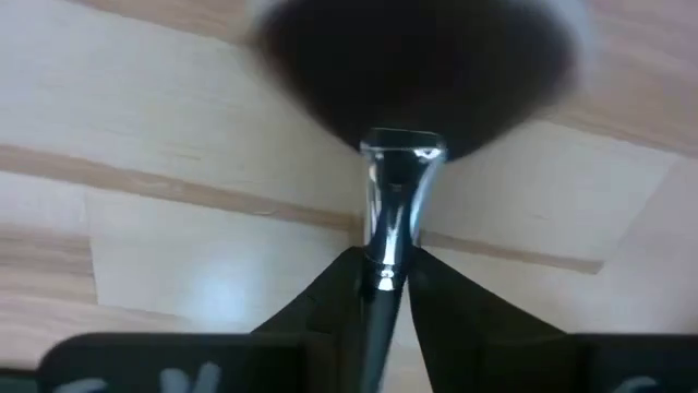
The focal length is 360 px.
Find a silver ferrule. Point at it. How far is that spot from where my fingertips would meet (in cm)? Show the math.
Where the fingertips would meet: pixel (384, 258), depth ≈ 10.9 cm
Silver ferrule: pixel (404, 153), depth ≈ 8.8 cm
Ahead = object depth − fingertip depth = 8.8 − 10.9 = -2.1 cm
Right of the fingertips ≈ 0.3 cm
Down from the fingertips ≈ -3.0 cm
Straight-line distance = √(ahead² + right² + down²) = √((-2.1)² + 0.3² + (-3.0)²) = 3.7 cm
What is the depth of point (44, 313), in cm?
9.6
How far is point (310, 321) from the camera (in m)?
0.062
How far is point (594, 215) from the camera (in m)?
0.092
